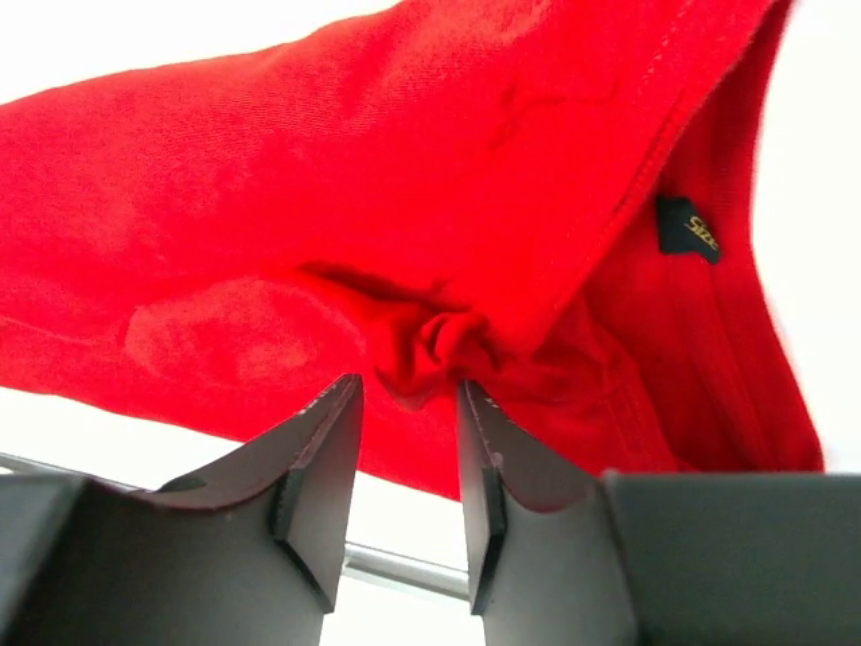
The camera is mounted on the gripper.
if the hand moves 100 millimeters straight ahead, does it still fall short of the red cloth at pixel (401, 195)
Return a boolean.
False

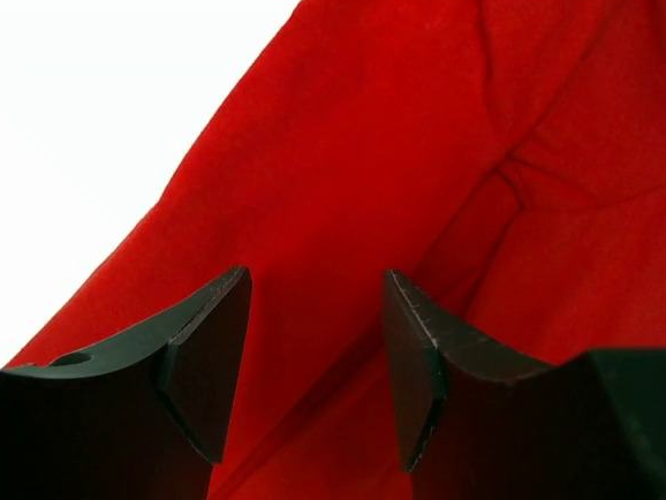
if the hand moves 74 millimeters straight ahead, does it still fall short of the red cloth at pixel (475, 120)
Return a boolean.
False

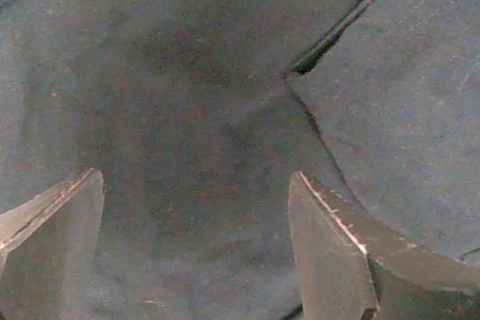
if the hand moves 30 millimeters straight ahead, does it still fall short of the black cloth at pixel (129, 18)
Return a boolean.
True

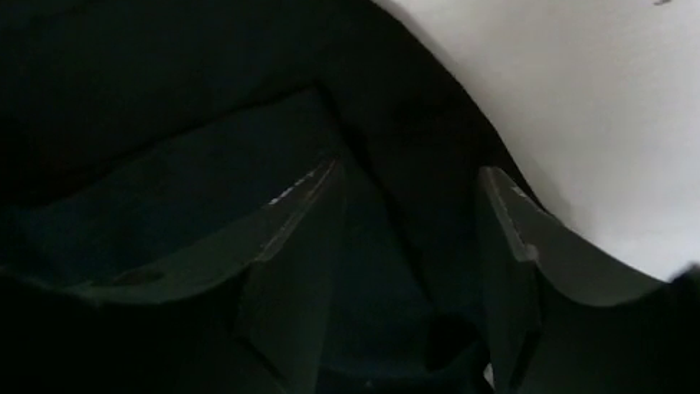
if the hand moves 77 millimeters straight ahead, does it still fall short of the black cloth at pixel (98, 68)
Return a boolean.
False

